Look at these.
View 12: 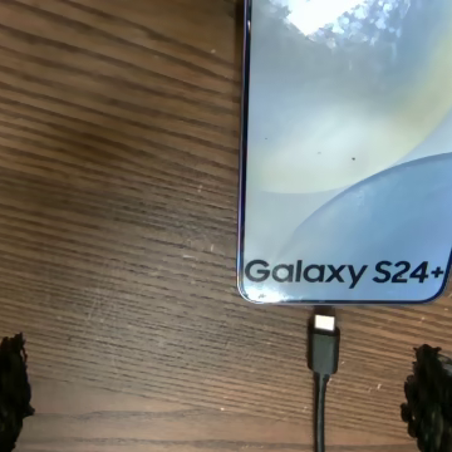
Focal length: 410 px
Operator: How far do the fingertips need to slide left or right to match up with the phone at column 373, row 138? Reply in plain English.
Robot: Something like 47 millimetres right.
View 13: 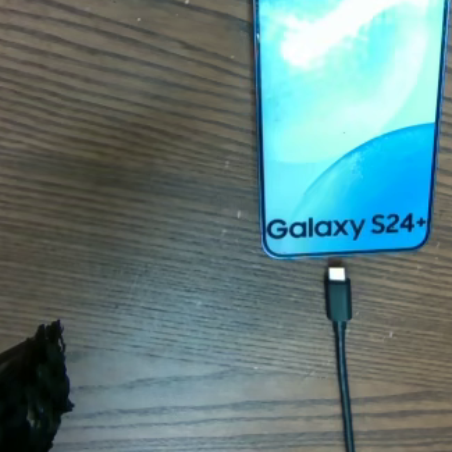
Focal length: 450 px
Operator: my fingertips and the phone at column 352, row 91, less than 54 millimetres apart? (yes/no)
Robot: No.
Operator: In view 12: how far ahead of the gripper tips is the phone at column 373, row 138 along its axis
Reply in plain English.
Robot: 54 millimetres or so.
